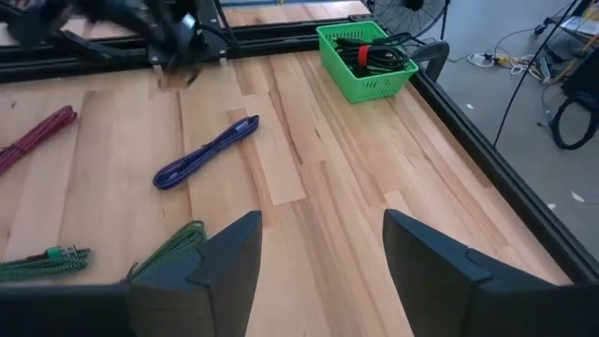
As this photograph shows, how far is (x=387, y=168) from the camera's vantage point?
0.41 meters

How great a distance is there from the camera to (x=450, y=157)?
43.3 cm

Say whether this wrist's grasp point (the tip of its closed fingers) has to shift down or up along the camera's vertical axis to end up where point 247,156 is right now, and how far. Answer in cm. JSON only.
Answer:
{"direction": "up", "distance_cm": 3.8}

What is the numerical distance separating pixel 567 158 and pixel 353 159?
182.9 cm

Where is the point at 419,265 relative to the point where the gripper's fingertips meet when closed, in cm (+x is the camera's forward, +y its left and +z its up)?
(-2.7, -2.3, -0.7)

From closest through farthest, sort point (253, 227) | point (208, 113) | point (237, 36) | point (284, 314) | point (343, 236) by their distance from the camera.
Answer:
point (253, 227)
point (284, 314)
point (343, 236)
point (208, 113)
point (237, 36)

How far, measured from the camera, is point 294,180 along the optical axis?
38.9cm

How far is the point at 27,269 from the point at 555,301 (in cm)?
39.3

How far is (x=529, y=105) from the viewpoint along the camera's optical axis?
188.3cm

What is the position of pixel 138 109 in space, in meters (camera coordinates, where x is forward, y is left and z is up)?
(0.447, 0.235, 0.092)

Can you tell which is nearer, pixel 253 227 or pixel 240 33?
pixel 253 227

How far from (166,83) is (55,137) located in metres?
0.17

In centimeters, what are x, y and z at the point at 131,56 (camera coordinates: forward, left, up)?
(48.6, 26.7, 18.4)

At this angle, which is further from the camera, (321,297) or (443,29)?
(443,29)

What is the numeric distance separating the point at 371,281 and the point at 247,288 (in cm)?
26.5

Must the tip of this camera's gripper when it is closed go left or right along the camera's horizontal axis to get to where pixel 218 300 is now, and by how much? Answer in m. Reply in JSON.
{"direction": "left", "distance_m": 0.026}

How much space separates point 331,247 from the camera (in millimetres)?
337

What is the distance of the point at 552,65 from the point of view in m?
2.12

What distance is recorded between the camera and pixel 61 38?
0.44 meters

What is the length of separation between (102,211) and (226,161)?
15.2cm

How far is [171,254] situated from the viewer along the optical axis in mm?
311

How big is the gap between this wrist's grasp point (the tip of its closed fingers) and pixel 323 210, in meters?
0.26

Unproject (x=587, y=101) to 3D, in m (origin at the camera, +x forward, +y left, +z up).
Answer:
(1.673, -1.609, 0.385)

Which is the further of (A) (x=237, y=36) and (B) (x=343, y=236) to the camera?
(A) (x=237, y=36)

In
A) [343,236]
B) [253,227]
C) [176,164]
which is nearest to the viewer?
[253,227]

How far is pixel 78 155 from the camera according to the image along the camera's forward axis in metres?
0.39

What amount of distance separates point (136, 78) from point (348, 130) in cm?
35.1
